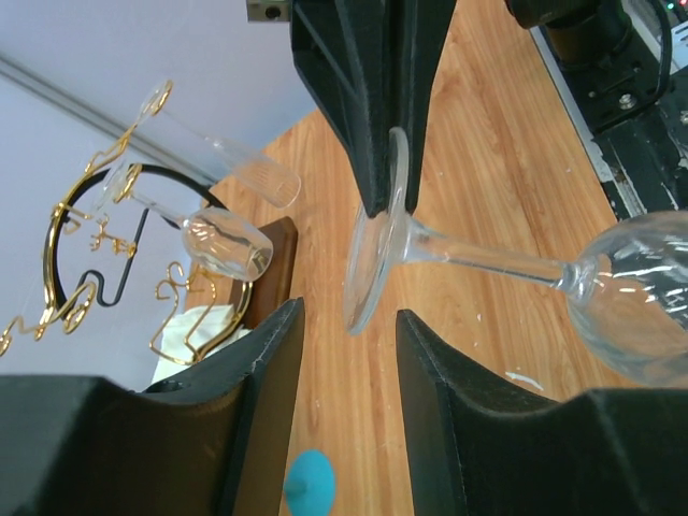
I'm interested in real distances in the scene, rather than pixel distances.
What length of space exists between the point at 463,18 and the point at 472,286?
404 mm

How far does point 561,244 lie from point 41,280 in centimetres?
74.6

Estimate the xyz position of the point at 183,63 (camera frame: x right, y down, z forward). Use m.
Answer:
(-0.300, -0.354, 0.744)

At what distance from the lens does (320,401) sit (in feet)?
1.615

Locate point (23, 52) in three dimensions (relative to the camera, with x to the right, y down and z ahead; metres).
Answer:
(-0.563, -0.360, 0.714)

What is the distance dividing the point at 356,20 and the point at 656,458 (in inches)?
4.76

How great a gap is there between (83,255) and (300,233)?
403 millimetres

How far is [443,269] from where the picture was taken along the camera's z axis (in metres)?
0.450

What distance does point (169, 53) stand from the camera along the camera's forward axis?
72.6 cm

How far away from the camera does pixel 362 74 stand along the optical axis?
12.3 centimetres

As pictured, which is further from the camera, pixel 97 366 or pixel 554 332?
pixel 97 366

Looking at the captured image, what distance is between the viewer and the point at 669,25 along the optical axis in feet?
1.243

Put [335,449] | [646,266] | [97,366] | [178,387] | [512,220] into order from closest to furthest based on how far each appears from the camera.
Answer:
[178,387] → [646,266] → [512,220] → [335,449] → [97,366]

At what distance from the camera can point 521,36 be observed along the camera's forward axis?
0.503m

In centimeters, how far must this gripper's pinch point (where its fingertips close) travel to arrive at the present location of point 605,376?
26.6

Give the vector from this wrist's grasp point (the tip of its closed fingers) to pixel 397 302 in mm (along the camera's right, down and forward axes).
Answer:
(53, 27, 325)

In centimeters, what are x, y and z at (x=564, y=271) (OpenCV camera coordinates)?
(7.6, 0.3, 14.8)

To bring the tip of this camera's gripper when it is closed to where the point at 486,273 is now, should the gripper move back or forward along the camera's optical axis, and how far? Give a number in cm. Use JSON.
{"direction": "forward", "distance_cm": 26.6}

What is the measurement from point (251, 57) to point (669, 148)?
0.649 metres

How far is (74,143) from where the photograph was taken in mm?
788

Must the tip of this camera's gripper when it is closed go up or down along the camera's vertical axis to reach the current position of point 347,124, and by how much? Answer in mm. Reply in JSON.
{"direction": "up", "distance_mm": 70}

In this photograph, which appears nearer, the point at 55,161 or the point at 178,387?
the point at 178,387

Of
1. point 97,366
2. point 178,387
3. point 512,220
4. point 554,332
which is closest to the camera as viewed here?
point 178,387

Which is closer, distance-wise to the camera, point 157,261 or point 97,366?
point 97,366

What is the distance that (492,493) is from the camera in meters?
0.055

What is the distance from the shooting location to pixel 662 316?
0.442 feet

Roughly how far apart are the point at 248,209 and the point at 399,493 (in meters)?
0.558
